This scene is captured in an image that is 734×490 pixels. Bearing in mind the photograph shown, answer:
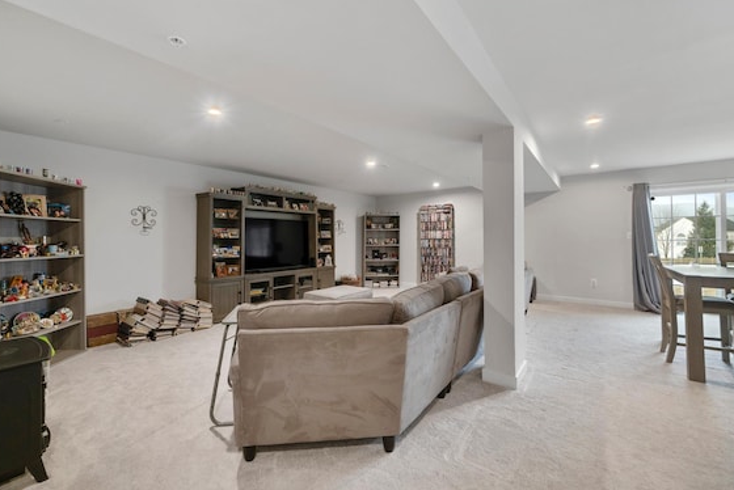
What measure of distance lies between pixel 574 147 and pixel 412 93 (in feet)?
10.1

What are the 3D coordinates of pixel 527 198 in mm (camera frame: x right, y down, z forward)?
(3005, -875, 6380)

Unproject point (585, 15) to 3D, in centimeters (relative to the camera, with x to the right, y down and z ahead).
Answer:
(109, -116, 171)

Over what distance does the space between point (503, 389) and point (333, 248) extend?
467 centimetres

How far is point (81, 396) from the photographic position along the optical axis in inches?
95.5

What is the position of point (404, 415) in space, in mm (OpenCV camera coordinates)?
(206, 967, 1891)

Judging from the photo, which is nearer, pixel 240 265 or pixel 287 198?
pixel 240 265

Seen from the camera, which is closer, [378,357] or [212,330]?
[378,357]

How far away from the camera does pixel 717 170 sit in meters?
4.94

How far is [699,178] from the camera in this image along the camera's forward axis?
504 cm

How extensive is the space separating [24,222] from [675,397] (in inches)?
233

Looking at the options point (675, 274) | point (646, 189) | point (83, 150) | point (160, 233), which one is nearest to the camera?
point (675, 274)

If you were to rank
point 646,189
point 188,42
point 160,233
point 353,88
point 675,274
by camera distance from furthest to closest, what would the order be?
point 646,189, point 160,233, point 675,274, point 353,88, point 188,42

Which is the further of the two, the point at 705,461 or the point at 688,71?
the point at 688,71

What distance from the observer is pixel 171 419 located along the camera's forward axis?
2.13m

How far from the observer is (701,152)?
4487mm

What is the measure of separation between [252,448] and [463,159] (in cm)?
333

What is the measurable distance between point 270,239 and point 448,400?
410 centimetres

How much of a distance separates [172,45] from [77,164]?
3091 mm

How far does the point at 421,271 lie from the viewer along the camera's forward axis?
7.67 metres

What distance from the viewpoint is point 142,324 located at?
3687 millimetres

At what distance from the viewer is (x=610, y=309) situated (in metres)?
5.36

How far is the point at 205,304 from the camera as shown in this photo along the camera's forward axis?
172 inches
